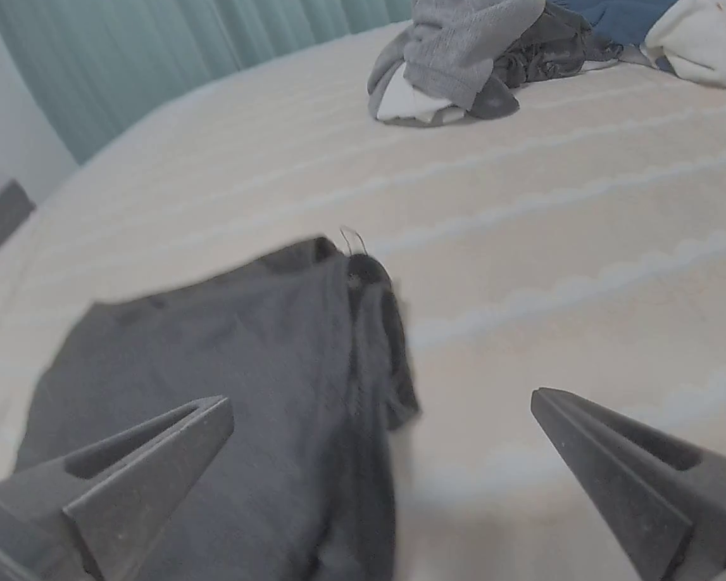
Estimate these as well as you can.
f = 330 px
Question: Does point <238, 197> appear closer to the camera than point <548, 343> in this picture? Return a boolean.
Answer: False

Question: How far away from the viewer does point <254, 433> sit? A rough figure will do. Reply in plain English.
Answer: That's 154 millimeters.

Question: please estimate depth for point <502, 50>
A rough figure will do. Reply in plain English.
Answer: Maybe 288 millimeters.

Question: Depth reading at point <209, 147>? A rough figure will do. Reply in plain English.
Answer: Its depth is about 510 millimeters.

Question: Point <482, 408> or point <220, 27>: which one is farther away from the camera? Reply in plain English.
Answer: It would be point <220, 27>.

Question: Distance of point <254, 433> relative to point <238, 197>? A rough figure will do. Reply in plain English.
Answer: Best guess: 271 millimeters.

